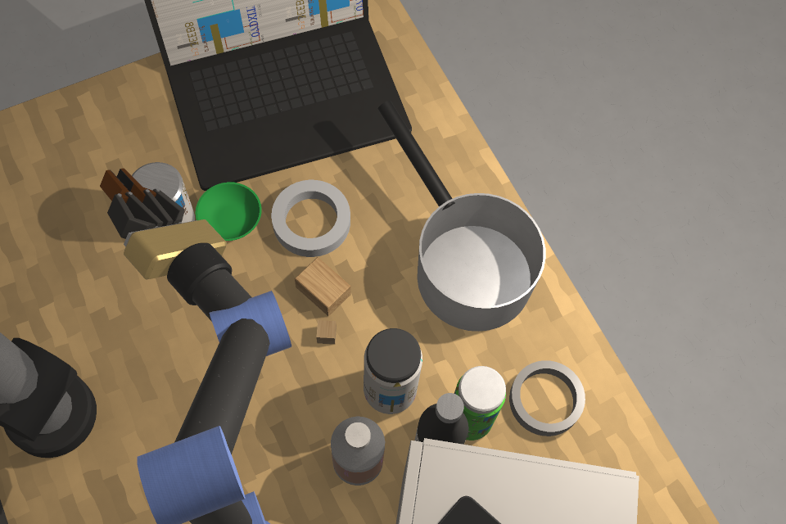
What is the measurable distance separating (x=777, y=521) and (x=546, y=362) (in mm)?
1110

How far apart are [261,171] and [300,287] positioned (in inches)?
7.78

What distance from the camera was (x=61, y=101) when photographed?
57.43 inches

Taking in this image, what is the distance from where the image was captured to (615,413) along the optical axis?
128.6 cm

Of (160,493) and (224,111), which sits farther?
(224,111)

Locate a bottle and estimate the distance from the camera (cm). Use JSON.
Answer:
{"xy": [358, 450], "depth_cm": 113.4}

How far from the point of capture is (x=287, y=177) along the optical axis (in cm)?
141.8

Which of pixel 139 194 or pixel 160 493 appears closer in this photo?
pixel 160 493

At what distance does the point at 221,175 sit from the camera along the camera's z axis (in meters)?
1.40

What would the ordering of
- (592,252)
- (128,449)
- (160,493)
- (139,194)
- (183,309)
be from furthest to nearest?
(592,252) → (183,309) → (128,449) → (139,194) → (160,493)

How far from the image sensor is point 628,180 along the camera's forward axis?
2.43m

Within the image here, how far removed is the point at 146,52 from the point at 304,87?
1223mm

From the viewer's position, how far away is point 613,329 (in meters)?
2.26

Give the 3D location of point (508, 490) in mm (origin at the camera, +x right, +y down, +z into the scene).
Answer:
(125, 247, 1030)

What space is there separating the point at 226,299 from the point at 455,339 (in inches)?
16.55

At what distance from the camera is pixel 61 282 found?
4.391 feet

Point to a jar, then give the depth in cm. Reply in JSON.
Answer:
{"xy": [391, 370], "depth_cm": 114.3}

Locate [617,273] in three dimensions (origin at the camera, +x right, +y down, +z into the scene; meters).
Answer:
(0.547, 0.029, 2.318)

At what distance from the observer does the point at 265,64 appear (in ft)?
4.87
